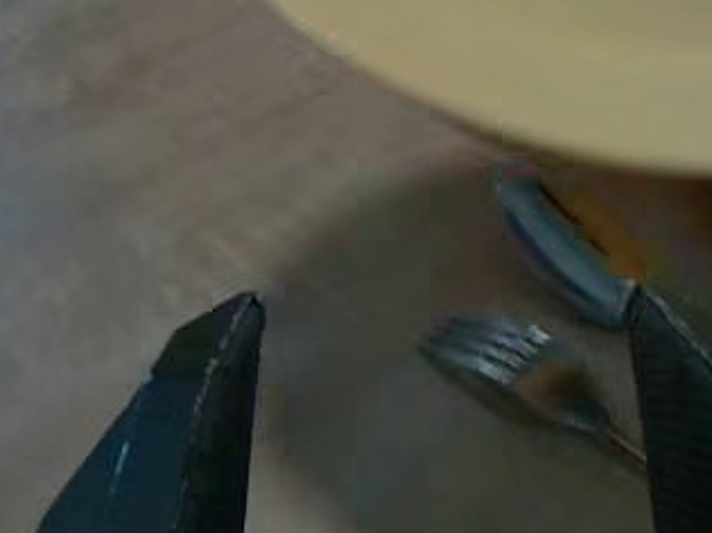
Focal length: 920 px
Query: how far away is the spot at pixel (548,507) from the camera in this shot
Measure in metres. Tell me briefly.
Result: Roughly 0.240 m from the viewpoint.
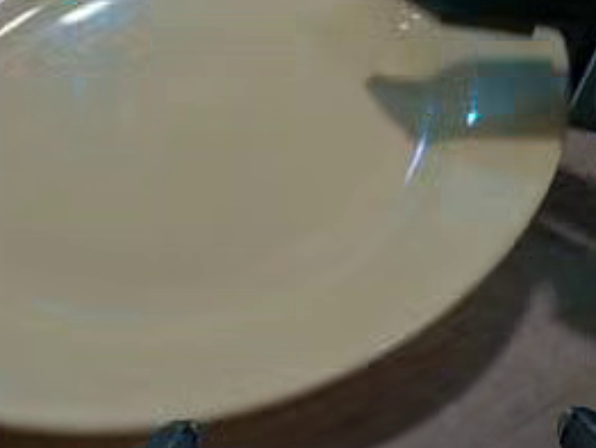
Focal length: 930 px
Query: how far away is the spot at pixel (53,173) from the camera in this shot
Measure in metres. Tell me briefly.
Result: Roughly 0.270 m from the viewpoint.
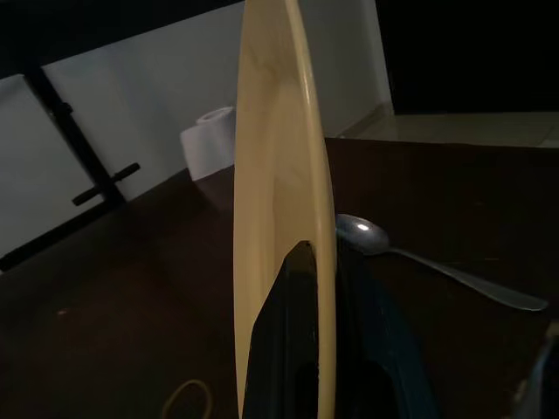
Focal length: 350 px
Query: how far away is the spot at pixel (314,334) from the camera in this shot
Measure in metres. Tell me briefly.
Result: Roughly 0.067 m from the viewpoint.
